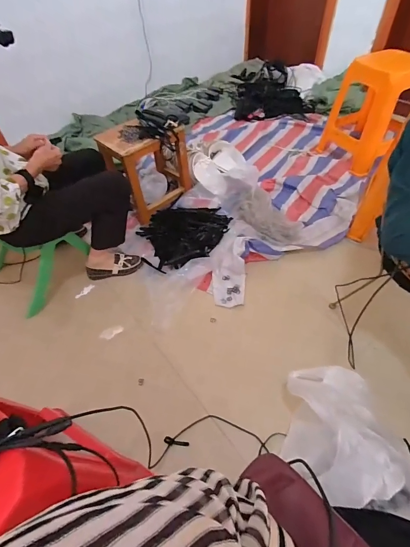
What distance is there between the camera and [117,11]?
194.1cm

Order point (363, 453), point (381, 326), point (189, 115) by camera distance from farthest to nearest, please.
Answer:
1. point (189, 115)
2. point (381, 326)
3. point (363, 453)

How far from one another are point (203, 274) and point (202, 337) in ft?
0.79

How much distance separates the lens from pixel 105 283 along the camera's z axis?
114.5 centimetres

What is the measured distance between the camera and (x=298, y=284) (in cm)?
113.4

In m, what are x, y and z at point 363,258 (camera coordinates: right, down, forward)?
(0.638, -0.061, 1.174)

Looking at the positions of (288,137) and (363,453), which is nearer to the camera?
(363,453)

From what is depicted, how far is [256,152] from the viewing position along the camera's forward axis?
1.77 meters

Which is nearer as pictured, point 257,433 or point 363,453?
point 363,453

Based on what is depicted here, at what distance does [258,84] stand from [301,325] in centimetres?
195.1

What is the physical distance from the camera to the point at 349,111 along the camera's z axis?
1742mm

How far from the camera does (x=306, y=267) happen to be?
1182mm

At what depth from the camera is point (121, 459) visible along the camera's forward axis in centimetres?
72.9

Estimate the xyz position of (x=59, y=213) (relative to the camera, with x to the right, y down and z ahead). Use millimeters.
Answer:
(-520, -213, 1038)

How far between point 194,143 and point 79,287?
96.0 cm

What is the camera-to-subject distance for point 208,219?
1.34 metres

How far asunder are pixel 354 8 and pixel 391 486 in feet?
7.85

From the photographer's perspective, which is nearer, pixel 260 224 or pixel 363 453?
pixel 363 453

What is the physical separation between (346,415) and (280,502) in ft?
1.22

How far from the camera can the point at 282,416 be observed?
922mm

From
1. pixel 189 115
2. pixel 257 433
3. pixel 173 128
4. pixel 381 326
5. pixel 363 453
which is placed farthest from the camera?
pixel 189 115

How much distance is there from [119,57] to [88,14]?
285 mm

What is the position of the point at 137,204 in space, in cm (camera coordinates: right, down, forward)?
(-30.0, -30.6, 128.7)
